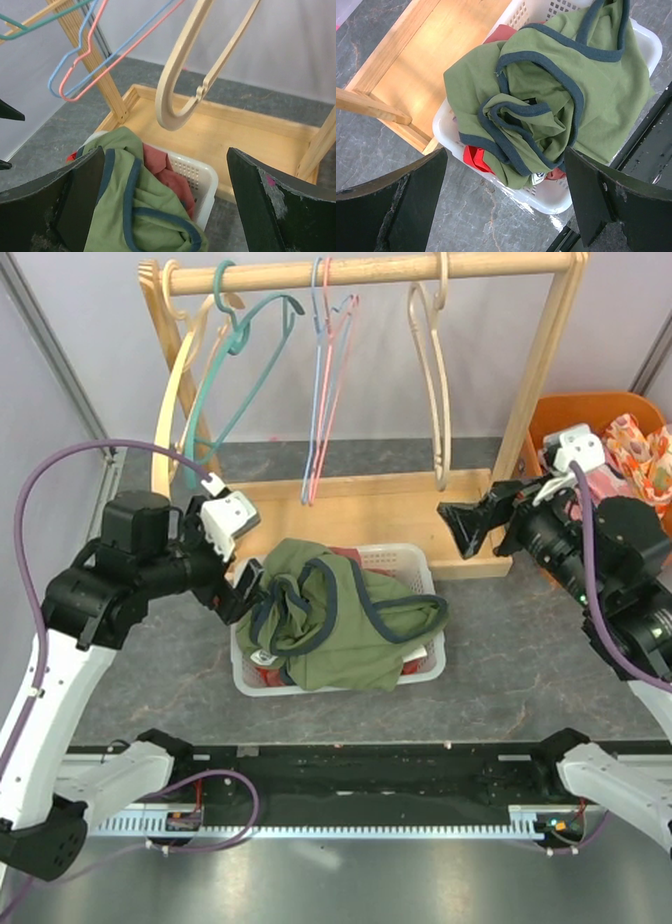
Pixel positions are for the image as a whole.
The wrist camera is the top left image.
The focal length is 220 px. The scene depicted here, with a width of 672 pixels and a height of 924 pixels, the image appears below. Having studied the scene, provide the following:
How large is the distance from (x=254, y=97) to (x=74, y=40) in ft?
1.731

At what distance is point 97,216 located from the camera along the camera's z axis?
0.368m

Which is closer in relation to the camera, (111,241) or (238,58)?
(111,241)

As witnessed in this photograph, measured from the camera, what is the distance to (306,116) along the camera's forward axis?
60.2 cm

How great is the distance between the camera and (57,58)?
0.832 meters

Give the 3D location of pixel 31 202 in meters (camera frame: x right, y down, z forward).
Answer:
(-0.044, 0.025, 0.070)

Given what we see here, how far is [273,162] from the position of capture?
0.536m

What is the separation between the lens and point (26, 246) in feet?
0.229

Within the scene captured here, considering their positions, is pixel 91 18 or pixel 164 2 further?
pixel 91 18

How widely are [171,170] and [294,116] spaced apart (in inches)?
15.19

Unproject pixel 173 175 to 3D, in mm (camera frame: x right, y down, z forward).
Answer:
(13, 109, 478)

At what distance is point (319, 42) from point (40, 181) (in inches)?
25.42

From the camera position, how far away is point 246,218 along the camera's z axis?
0.116m

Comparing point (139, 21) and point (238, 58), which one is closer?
point (238, 58)

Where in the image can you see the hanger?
[167, 94]

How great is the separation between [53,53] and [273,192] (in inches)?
36.14

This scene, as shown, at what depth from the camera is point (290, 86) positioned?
25.75 inches

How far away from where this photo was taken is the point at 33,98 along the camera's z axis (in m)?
0.803
